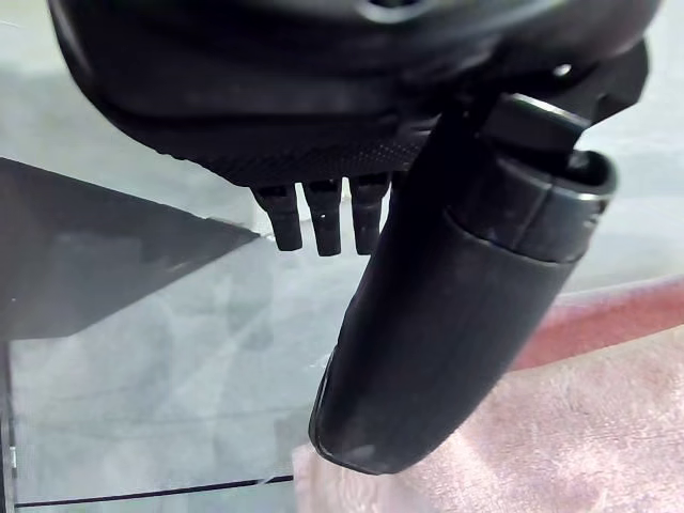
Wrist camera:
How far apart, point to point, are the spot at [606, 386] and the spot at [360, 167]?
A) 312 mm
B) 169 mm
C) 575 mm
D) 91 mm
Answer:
B
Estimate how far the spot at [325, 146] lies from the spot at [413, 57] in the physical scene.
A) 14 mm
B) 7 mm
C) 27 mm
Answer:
C
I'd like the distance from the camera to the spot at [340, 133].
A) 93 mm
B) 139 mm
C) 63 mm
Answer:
C
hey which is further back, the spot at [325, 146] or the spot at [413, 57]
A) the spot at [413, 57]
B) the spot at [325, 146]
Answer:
B
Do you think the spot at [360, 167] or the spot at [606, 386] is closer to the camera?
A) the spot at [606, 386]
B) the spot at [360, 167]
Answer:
B
